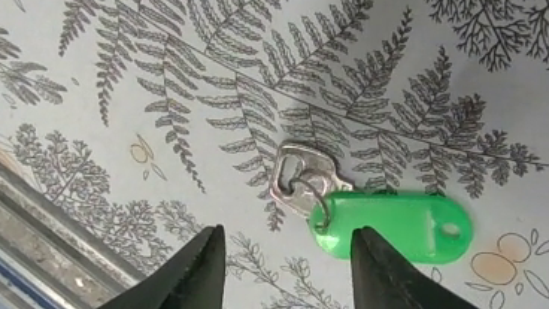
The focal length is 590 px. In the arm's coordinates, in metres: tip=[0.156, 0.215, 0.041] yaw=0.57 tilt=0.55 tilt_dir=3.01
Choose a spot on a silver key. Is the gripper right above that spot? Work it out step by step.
Silver key: pixel (311, 179)
Spot straight below the gripper: (339, 171)
Gap right in the picture ≈ -0.009 m
Gap up in the picture ≈ -0.005 m
Picture right, in the arm's axes = (cos(yaw), sin(yaw)) = (cos(0.57), sin(0.57)) = (0.842, 0.540)
Picture up, in the arm's axes = (-sin(yaw), cos(yaw)) = (-0.540, 0.842)
Move = gap right × picture right + gap up × picture up = -0.009 × (0.842, 0.540) + (-0.005) × (-0.540, 0.842) = (-0.005, -0.009) m
Goal = tip + move = (0.156, 0.215) + (-0.005, -0.009) = (0.151, 0.206) m
Length of the move = √((-0.005)² + (-0.009)²) = 0.010 m
Lined up (within 0.02 m)? 0.010 < 0.02, so yes
